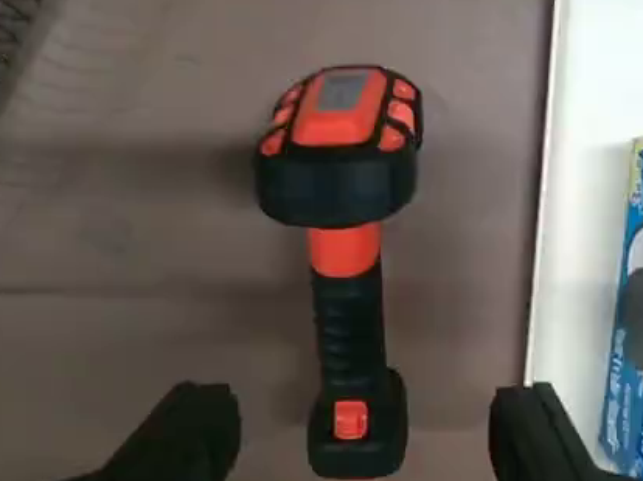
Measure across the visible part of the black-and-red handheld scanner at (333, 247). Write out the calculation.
True span ≈ 19.6 cm
Endpoints: (323, 475), (342, 68)
Span in pixels = √((342 − 323)² + (475 − 68)²) = 407 px
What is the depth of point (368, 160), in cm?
23.1
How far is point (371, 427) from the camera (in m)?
0.27
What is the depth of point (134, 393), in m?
0.36
